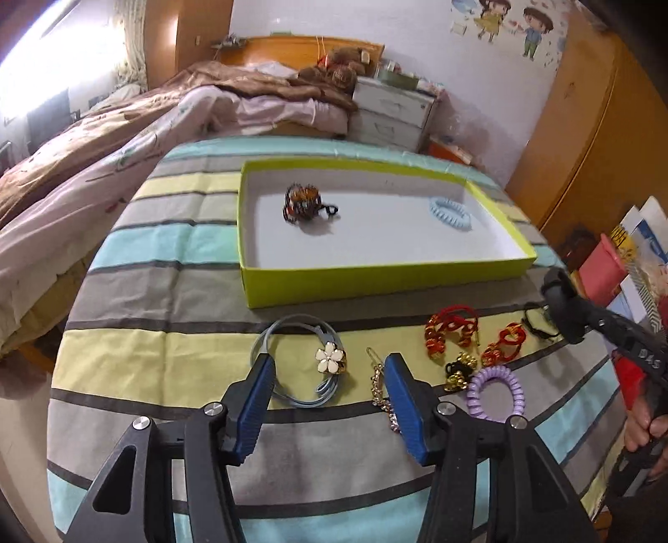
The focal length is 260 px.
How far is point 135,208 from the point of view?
193 millimetres

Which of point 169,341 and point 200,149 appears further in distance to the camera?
point 200,149

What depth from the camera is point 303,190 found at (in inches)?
7.86

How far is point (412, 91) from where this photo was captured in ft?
2.97

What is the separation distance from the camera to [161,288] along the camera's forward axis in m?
0.14

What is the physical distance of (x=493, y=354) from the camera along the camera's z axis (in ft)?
0.49

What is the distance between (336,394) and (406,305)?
0.267ft

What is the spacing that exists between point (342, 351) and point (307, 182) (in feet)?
0.61

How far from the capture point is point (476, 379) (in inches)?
5.56

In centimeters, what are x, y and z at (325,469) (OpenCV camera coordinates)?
(-0.3, 8.7, 10.4)

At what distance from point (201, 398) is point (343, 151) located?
1.135 feet

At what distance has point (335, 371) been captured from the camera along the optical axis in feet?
0.42

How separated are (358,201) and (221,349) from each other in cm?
18.9

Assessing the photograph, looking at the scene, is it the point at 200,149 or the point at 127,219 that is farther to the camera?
the point at 200,149

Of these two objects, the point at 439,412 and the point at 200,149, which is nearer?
the point at 439,412

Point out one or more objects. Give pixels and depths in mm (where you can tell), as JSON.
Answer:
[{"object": "white flower", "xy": [330, 360], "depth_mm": 130}, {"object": "lime-green box", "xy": [376, 278], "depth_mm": 157}, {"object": "pale blue coil band", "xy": [451, 211]}, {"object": "purple coil band", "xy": [495, 393]}, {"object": "gold clip", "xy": [376, 383], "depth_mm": 137}, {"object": "brown beaded tie", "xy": [302, 205]}]

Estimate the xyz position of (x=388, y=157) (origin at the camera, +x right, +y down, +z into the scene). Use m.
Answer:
(0.087, -0.205, 0.345)

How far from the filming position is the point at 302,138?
335 millimetres
